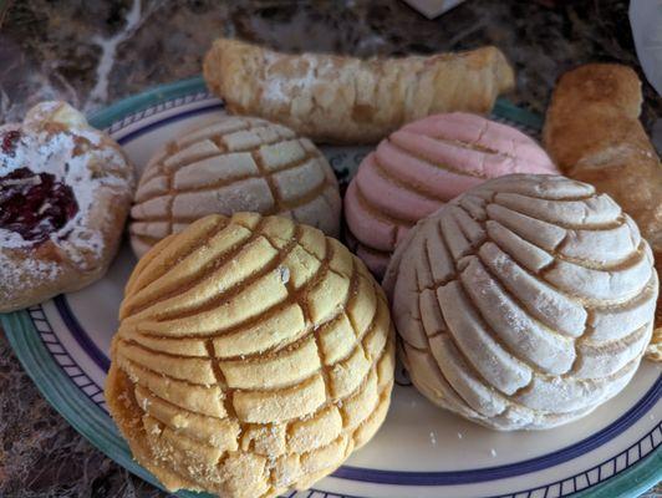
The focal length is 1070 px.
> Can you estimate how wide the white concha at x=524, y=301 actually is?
I'd put it at 9.8 centimetres.
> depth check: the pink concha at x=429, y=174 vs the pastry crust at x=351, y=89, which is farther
That would be the pastry crust.
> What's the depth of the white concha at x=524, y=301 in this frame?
About 39.5 centimetres from the camera.
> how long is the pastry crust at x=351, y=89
Roughly 15.3 centimetres.
